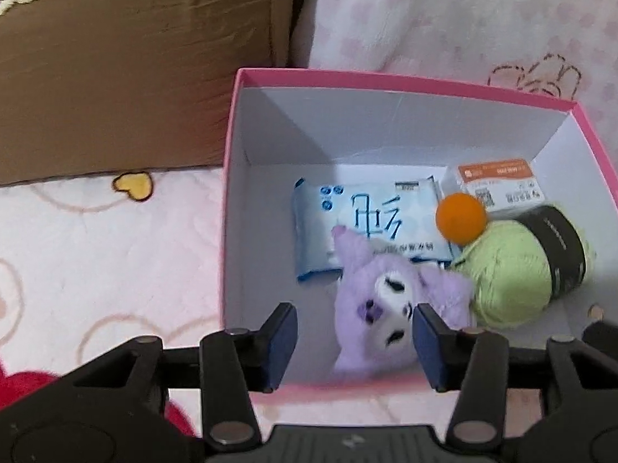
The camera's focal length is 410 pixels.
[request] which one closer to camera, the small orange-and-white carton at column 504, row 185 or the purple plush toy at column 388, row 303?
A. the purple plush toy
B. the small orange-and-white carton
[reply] A
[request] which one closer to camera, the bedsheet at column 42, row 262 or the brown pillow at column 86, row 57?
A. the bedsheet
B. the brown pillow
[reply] B
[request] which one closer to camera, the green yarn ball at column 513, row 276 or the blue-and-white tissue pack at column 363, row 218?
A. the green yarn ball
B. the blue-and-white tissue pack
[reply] A
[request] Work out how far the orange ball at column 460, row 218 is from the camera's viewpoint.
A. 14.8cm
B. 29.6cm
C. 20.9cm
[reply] B
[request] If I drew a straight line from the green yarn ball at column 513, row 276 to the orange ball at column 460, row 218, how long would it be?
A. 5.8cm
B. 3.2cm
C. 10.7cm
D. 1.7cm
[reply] A
